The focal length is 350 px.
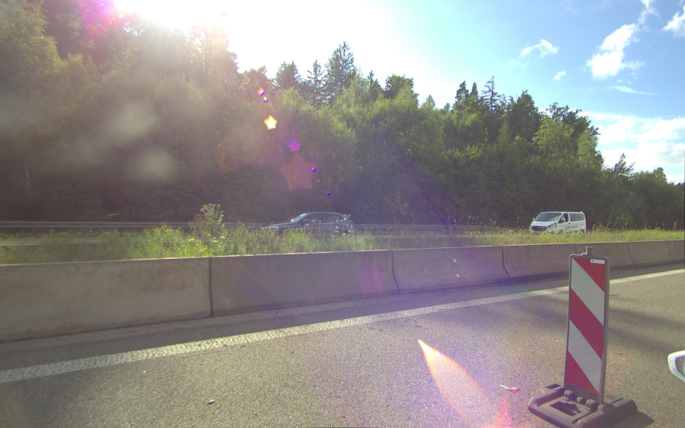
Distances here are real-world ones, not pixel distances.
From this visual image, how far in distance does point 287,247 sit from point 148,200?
2020 centimetres

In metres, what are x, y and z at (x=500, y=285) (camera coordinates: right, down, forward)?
(3.40, 1.46, 7.71)

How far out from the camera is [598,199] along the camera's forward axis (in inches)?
2282

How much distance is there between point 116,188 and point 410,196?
25.9 m

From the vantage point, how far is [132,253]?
5208mm

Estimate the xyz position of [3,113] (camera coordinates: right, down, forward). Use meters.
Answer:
(-18.68, -5.40, 19.18)

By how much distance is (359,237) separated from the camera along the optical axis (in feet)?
27.6

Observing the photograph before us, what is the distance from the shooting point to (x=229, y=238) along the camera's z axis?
6.46 m

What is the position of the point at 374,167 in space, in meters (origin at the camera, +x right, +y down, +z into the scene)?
(2.80, -4.60, 34.11)

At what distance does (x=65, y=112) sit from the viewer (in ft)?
69.1

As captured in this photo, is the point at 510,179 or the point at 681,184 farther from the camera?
the point at 681,184

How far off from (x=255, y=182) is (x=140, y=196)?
25.4 feet

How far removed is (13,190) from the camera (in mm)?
21280

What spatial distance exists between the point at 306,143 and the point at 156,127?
10916mm

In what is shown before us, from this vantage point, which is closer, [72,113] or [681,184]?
[72,113]

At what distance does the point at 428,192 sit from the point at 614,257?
23869 mm

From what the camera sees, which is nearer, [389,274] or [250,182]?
[389,274]

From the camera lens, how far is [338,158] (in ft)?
99.3

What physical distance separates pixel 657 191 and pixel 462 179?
52.6 metres

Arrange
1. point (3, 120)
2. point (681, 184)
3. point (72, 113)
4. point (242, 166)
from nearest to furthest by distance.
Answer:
point (3, 120) < point (72, 113) < point (242, 166) < point (681, 184)

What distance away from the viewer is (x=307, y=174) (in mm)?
28695

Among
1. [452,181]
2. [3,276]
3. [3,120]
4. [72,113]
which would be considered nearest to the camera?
[3,276]

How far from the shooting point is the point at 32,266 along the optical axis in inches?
169
